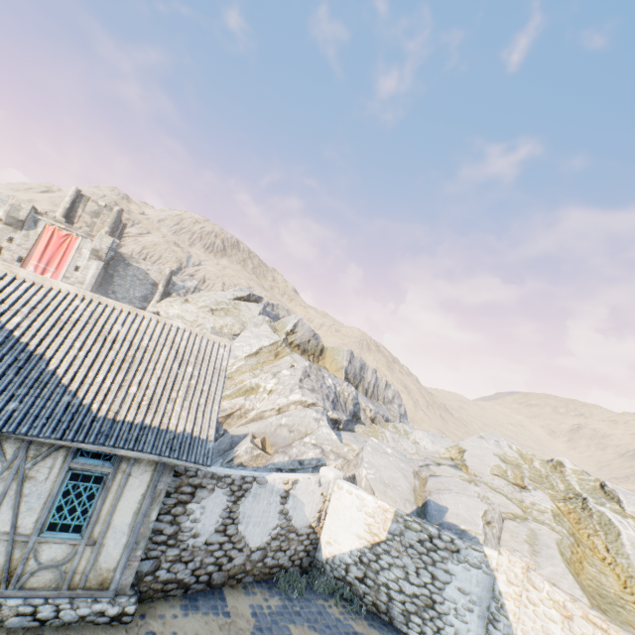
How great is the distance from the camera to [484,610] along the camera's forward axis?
8766mm

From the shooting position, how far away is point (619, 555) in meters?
10.8

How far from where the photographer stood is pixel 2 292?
7.52m

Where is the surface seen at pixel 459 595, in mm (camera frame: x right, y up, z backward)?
(4074, -7964, -9086)

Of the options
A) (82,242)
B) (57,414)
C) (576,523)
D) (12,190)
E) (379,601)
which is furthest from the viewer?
(12,190)

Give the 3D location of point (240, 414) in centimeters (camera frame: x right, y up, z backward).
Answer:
(-516, -649, -2131)

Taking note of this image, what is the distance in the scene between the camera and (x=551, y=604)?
777cm

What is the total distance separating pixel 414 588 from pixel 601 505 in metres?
9.27

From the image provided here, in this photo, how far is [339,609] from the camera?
30.7ft

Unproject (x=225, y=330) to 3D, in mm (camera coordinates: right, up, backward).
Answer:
(-10524, -1536, -36406)

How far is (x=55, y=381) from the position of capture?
687cm

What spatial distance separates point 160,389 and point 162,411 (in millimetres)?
613

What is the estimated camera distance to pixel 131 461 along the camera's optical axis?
23.2 feet

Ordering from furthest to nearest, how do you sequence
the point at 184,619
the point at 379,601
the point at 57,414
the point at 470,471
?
the point at 470,471 > the point at 379,601 > the point at 184,619 > the point at 57,414

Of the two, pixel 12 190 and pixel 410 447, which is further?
pixel 12 190

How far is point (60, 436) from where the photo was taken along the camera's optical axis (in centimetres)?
623

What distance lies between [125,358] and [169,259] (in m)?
75.2

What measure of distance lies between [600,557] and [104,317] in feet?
58.4

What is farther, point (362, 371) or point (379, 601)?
point (362, 371)

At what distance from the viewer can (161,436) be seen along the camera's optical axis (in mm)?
7277

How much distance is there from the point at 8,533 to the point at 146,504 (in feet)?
7.71

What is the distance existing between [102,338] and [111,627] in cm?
617
